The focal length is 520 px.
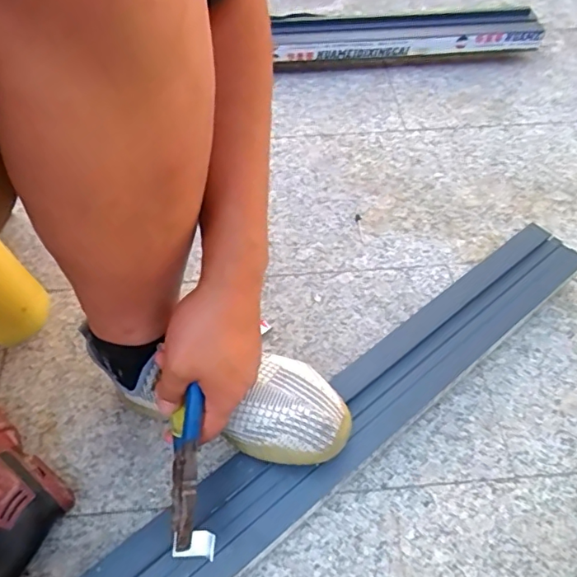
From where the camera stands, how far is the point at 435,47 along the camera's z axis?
38.07 inches

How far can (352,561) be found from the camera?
52.3 centimetres

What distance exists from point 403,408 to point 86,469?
1.172 ft

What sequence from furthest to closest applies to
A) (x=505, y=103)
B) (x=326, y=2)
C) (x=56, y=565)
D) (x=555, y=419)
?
1. (x=326, y=2)
2. (x=505, y=103)
3. (x=555, y=419)
4. (x=56, y=565)

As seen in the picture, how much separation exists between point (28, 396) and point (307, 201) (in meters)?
0.48

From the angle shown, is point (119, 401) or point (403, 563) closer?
point (403, 563)

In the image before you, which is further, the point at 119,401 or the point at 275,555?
the point at 119,401

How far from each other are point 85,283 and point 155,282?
0.05m

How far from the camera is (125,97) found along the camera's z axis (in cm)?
25.4

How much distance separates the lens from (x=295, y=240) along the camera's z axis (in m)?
0.77

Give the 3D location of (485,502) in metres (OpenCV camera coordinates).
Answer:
(0.213, 0.232, 0.557)

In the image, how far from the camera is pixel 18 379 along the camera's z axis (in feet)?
2.09

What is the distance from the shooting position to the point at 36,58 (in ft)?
0.76

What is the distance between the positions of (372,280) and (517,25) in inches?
24.09

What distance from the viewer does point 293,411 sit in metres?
0.49

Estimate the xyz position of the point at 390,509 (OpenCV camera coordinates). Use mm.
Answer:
(109, 238, 552)

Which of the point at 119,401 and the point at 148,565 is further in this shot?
the point at 119,401

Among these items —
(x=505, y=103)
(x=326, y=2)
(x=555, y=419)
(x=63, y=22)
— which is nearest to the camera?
(x=63, y=22)

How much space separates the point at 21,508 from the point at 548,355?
2.051 ft

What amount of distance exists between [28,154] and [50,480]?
0.38 meters

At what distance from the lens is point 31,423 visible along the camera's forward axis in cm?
60.4

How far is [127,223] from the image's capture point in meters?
0.33

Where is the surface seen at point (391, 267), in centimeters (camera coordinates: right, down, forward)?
(14.6, -3.0, 73.6)
